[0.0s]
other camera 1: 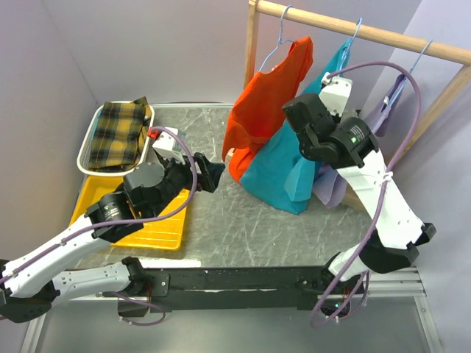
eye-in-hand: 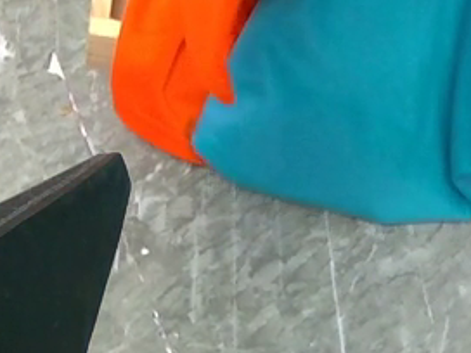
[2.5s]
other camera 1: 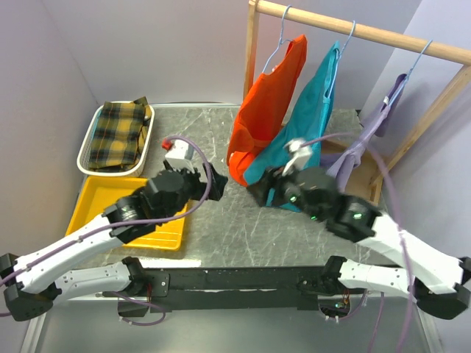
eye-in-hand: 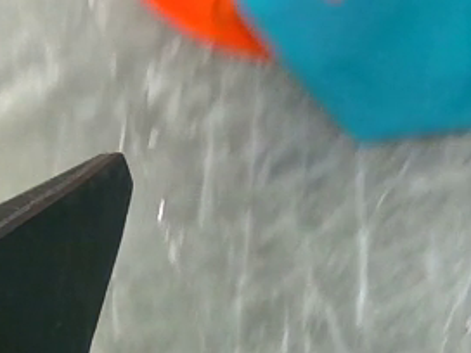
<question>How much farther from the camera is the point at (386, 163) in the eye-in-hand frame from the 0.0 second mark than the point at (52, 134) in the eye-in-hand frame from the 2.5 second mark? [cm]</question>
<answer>8.1 centimeters.</answer>
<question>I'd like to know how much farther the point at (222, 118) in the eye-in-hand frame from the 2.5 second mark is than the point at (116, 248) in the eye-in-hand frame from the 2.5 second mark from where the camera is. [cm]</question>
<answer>29.7 centimeters.</answer>
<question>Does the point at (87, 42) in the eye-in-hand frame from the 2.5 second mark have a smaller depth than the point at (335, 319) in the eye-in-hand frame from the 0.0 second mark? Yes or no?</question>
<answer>Yes.</answer>
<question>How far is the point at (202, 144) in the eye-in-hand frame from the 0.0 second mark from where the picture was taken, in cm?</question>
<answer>50.2 centimeters.</answer>
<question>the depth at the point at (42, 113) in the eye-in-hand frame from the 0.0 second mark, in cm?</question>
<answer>52.7 centimeters.</answer>
